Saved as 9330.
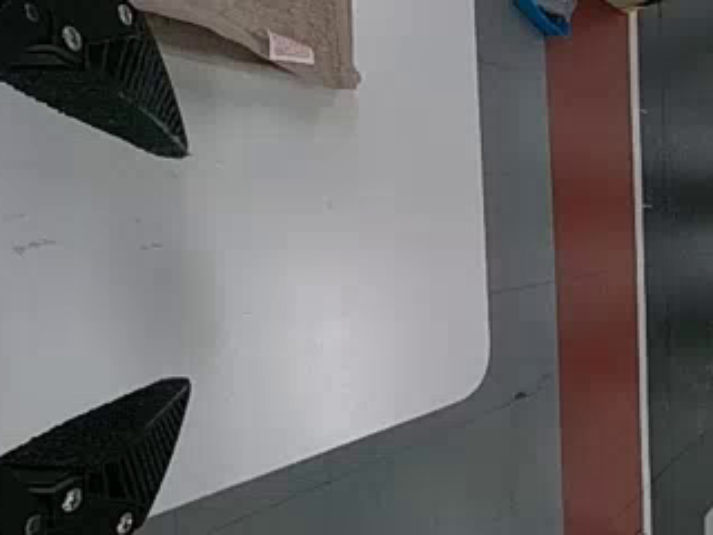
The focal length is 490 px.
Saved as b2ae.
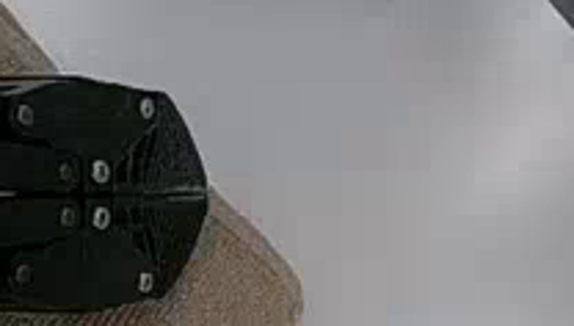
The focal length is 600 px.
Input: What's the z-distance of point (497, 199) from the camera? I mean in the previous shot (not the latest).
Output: 5.7 feet
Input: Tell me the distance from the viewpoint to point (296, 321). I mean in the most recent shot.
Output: 0.8 feet
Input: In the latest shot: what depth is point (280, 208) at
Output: 1.0 feet
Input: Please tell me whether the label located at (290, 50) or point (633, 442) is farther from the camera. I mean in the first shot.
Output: point (633, 442)
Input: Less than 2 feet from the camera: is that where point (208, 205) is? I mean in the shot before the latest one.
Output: yes
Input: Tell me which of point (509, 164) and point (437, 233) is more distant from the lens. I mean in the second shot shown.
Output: point (509, 164)
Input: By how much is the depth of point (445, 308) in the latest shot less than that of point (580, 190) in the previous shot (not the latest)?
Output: 5.9 feet
